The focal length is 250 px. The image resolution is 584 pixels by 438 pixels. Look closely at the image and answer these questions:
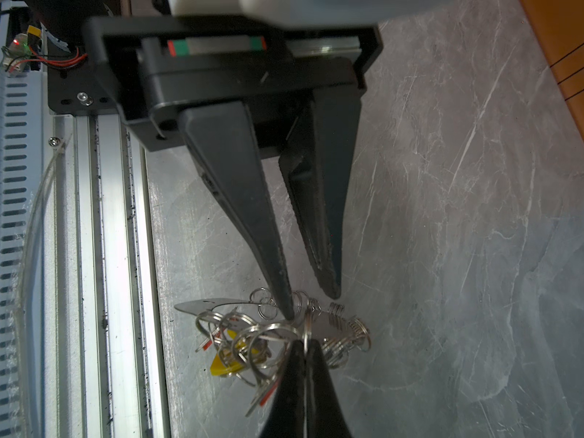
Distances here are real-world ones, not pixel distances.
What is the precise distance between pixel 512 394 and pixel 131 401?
1.383 feet

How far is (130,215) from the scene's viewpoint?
26.8 cm

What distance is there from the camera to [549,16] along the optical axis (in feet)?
1.486

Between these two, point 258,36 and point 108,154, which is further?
point 108,154

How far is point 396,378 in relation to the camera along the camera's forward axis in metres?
0.274

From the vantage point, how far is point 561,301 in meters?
0.333

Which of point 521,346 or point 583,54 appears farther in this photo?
point 583,54

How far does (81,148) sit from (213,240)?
0.166m

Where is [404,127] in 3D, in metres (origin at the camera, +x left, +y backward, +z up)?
(-0.165, -0.348, 0.126)

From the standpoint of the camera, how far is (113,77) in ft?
0.251

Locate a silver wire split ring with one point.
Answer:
(306, 336)

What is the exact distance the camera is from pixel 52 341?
9.18 inches

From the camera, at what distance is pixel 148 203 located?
0.275 metres

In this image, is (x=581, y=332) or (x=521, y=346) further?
(x=581, y=332)

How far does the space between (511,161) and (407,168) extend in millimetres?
194

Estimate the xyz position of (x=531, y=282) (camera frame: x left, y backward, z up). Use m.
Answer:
(-0.339, -0.331, -0.084)

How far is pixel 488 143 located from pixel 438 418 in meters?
0.369

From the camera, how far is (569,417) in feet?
0.983
